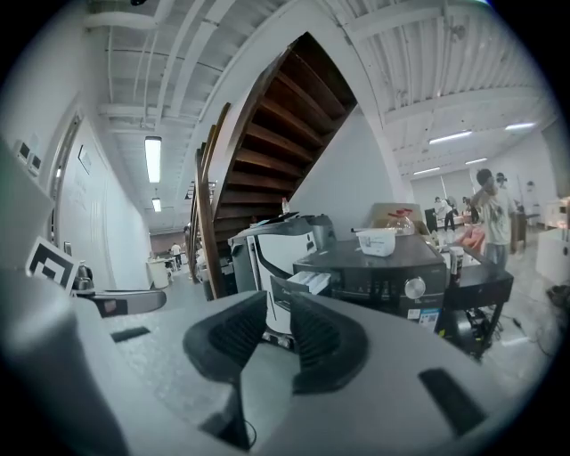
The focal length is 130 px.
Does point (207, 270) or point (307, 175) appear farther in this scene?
point (307, 175)

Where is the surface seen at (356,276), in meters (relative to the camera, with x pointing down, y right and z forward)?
(0.162, 0.257, 0.400)

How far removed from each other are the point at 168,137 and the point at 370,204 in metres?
2.856

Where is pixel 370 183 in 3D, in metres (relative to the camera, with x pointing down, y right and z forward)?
(-0.576, 1.149, 1.477)

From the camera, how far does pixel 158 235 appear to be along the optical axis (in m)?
3.956

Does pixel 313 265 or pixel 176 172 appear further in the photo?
pixel 176 172

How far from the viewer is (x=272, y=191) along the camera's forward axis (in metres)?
1.951

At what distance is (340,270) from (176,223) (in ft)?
18.000

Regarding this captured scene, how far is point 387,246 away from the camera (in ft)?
1.339

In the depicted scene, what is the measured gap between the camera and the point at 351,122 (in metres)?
1.429

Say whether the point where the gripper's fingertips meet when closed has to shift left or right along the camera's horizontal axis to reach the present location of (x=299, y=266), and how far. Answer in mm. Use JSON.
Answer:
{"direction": "right", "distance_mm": 98}

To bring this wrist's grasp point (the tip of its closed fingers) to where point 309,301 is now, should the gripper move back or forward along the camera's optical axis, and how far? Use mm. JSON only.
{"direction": "back", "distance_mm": 21}

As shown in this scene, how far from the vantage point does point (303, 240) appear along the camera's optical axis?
94.1 cm

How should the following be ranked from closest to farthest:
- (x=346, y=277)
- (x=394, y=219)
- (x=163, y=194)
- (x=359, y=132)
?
(x=346, y=277) → (x=394, y=219) → (x=359, y=132) → (x=163, y=194)

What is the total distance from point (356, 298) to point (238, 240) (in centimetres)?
89.9

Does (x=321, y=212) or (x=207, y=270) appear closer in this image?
(x=207, y=270)

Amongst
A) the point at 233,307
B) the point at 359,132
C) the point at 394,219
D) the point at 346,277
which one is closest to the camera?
the point at 233,307

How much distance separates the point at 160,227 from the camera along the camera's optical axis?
12.775 feet

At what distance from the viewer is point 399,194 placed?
56.72 inches

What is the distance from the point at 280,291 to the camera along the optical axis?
0.475 m

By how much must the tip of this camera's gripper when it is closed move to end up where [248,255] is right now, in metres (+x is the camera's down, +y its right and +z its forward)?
(0.151, -0.226, 0.880)

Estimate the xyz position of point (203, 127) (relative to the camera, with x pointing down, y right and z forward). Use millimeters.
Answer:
(-1175, -892, 1227)

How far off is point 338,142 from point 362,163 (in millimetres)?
442

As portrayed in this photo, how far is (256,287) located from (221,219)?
3.904 feet

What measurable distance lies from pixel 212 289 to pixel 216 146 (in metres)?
1.740

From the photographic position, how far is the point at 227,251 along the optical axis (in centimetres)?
194.6

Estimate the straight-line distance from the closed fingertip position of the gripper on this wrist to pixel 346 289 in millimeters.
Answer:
434
